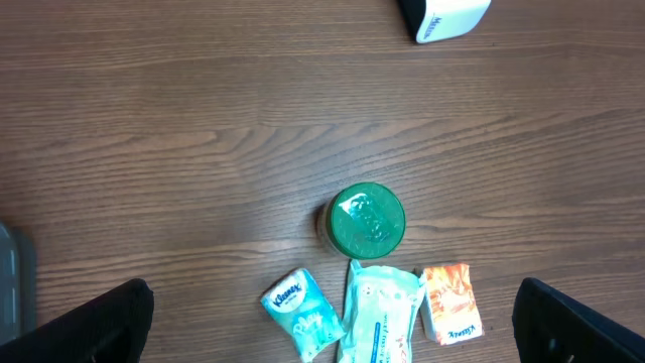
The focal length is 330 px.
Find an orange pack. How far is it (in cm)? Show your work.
Position in the image: (450, 319)
Edge pixels: (439, 266), (456, 341)
Apparent size = sqrt((456 - 439)^2 + (341 - 266)^2) = 77 px
Physical size: about 7.3 cm
Distance = focal length * physical size / apparent size = 330 * 7.3 / 77 = 31.3 cm
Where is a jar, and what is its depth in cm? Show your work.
Position in the image: (361, 218)
Edge pixels: (333, 196), (395, 246)
Apparent size = sqrt((395 - 333)^2 + (246 - 196)^2) = 80 px
Physical size: about 6.7 cm
Distance = focal length * physical size / apparent size = 330 * 6.7 / 80 = 27.6 cm
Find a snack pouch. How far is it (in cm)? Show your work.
Position in the image: (384, 298)
Edge pixels: (344, 311), (414, 320)
Apparent size = sqrt((414 - 344)^2 + (320 - 311)^2) = 71 px
Physical size: about 6.8 cm
Distance = focal length * physical size / apparent size = 330 * 6.8 / 71 = 31.6 cm
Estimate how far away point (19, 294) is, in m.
0.271
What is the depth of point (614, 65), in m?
0.456
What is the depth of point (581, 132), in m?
0.425
